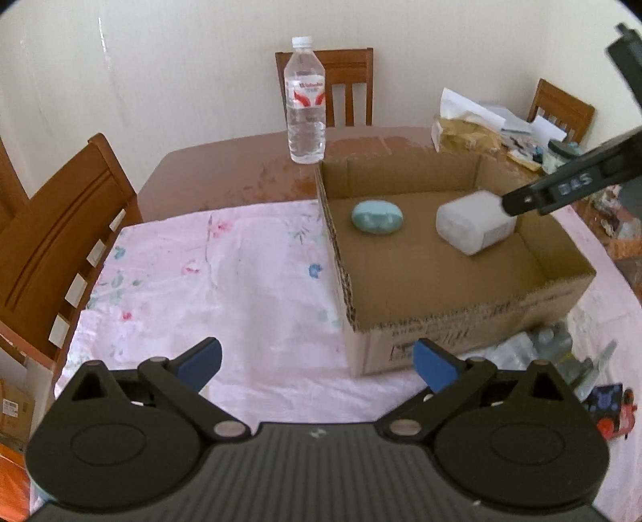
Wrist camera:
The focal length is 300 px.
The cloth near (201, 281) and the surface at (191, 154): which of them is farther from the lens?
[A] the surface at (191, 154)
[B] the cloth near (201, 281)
A

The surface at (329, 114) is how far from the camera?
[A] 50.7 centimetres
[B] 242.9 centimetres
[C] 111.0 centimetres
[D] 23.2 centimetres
C

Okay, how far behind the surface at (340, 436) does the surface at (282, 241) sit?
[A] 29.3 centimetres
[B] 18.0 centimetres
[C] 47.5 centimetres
A

